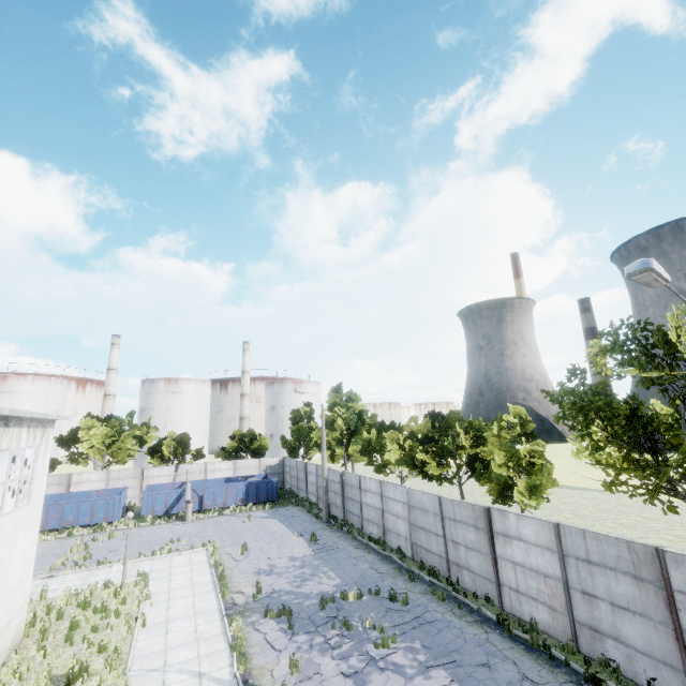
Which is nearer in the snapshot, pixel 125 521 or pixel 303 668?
pixel 303 668

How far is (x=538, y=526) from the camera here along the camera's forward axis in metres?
12.3

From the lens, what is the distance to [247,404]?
2788 inches

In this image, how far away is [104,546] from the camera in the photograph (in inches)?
906

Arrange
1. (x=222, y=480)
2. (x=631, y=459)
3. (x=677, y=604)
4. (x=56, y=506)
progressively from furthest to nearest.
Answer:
(x=222, y=480), (x=56, y=506), (x=631, y=459), (x=677, y=604)

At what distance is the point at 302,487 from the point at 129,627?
23.0m

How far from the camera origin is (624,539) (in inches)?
392

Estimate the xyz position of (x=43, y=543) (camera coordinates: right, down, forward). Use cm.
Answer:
(-2096, 1406, 2400)

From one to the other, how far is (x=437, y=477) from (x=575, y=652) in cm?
1205

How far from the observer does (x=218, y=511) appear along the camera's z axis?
102 feet

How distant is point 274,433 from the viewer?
73875 millimetres

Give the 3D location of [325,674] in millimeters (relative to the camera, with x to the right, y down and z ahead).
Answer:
(-531, 9951, 10289)

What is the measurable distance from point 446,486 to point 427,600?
1046 inches

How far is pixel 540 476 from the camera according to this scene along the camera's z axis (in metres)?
19.1

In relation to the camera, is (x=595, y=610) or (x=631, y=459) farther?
(x=631, y=459)

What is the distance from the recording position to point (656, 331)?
1160 centimetres

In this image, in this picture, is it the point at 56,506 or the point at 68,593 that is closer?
the point at 68,593

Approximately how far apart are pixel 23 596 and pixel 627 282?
104m

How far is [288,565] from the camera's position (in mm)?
18578

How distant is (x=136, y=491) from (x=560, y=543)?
37969mm

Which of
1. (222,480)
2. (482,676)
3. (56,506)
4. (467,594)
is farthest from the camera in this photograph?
(222,480)

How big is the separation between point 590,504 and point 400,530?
19.6m

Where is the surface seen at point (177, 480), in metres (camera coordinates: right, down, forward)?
(-17.80, 14.81, 36.88)
